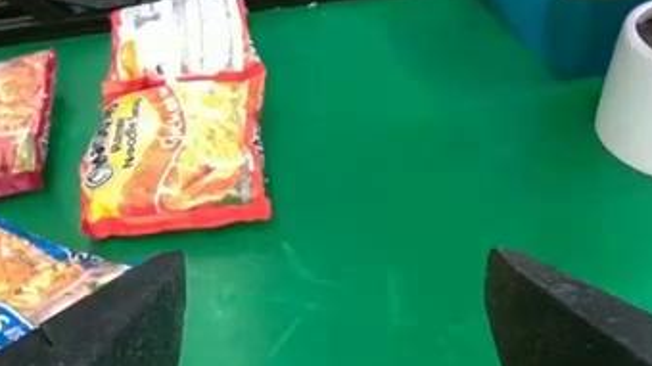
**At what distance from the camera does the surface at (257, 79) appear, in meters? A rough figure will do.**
Looks like 0.44 m.

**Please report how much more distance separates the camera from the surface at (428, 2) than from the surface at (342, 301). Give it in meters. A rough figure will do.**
0.25 m farther.

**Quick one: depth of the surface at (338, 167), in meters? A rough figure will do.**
I'd estimate 0.41 m.

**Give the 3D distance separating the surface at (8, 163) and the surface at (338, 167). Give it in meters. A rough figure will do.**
Roughly 0.20 m in a straight line.

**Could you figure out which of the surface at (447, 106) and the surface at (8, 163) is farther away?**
My answer is the surface at (447, 106).

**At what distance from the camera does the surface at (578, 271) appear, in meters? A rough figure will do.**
Somewhere near 0.33 m.

